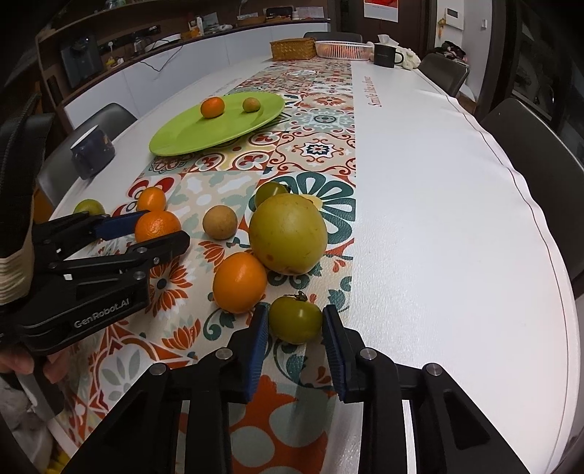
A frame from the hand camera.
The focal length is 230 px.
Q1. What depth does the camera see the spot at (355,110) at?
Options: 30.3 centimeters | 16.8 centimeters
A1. 30.3 centimeters

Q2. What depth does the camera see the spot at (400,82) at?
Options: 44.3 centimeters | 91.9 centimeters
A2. 44.3 centimeters

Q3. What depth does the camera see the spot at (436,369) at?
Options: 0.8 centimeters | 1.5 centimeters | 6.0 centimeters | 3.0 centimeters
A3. 6.0 centimeters

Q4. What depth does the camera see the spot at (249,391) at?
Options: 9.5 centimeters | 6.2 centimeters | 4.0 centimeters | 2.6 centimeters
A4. 6.2 centimeters

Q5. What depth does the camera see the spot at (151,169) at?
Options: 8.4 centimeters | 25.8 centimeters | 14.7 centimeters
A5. 25.8 centimeters

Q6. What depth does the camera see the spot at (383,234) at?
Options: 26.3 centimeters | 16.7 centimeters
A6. 16.7 centimeters

